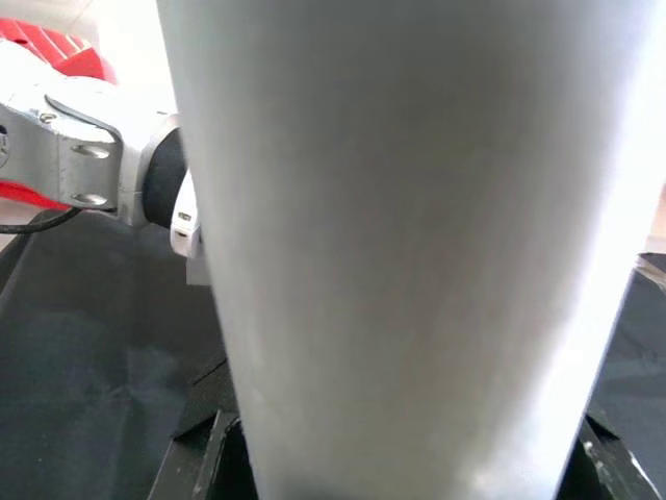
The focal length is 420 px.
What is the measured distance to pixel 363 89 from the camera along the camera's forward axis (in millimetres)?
44

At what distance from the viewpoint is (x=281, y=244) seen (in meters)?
0.051

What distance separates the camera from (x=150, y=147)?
0.178m

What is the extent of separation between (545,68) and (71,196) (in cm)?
19.6

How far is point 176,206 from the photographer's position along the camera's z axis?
18.0 centimetres

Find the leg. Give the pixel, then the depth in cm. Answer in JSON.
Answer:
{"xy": [417, 209], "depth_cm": 4.6}

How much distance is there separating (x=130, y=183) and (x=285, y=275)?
0.157 meters

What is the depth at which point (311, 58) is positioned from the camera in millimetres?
45

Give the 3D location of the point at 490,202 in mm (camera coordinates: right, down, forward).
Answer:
(17, -5, 47)

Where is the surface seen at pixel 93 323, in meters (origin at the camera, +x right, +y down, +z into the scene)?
(-0.141, 0.046, 0.245)

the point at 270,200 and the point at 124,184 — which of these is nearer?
the point at 270,200

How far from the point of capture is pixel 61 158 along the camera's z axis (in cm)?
17.4

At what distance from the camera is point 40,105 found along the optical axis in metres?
0.173

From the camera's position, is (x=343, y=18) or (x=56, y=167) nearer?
(x=343, y=18)

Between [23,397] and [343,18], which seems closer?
[343,18]

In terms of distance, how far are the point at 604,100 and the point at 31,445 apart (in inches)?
9.67

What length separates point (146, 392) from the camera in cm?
22.4

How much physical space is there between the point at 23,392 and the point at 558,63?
0.258 m
